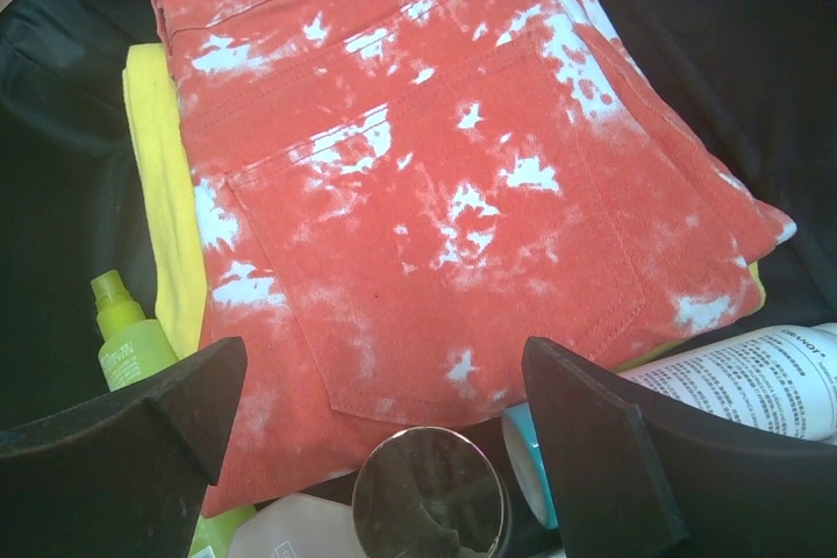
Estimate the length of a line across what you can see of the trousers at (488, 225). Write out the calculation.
True span: about 23.3 cm
Opposite edges: (205, 254), (753, 198)
Apparent span = sqrt((753 - 205)^2 + (254 - 198)^2) = 551 px
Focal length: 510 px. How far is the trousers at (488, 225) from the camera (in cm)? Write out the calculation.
Depth = focal length * true span / apparent span = 510 * 23.3 / 551 = 21.6 cm
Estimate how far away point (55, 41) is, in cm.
28.9
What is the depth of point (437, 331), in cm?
20.3
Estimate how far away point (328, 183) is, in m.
0.235
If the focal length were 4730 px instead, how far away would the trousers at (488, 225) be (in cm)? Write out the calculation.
Depth = focal length * true span / apparent span = 4730 * 23.3 / 551 = 200.0 cm
